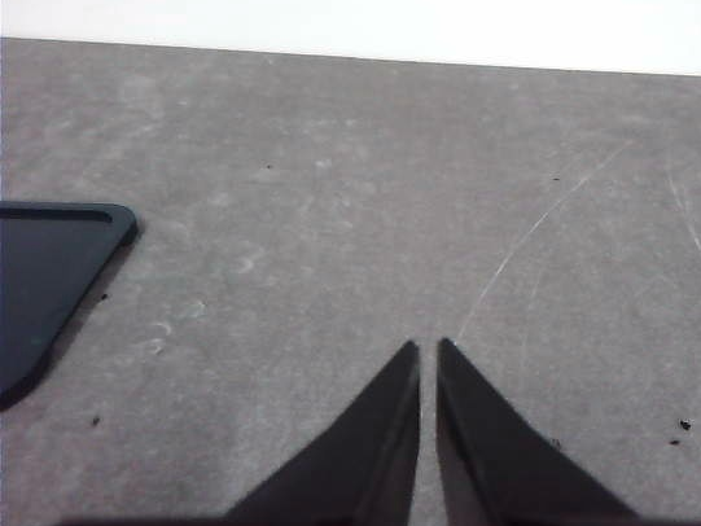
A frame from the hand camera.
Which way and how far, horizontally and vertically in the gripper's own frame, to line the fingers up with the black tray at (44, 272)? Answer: 20.9 cm left, then 7.1 cm down
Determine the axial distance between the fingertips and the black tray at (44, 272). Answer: 18.5 cm
